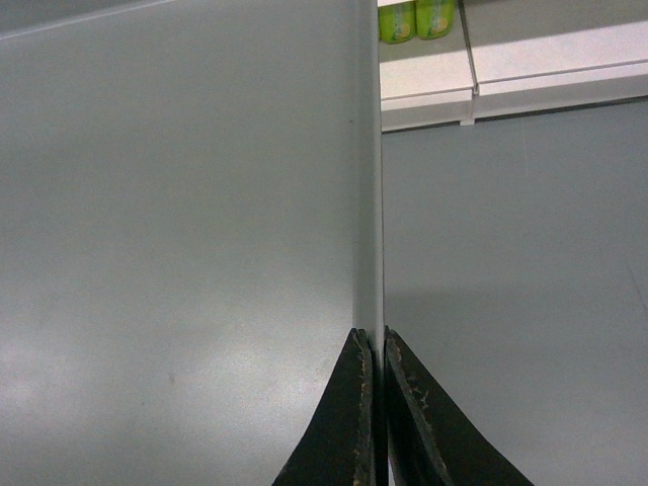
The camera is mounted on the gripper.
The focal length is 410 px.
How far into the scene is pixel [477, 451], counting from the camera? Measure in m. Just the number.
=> 0.063
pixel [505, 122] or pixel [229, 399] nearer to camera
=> pixel [229, 399]
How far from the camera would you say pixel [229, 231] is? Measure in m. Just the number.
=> 0.128
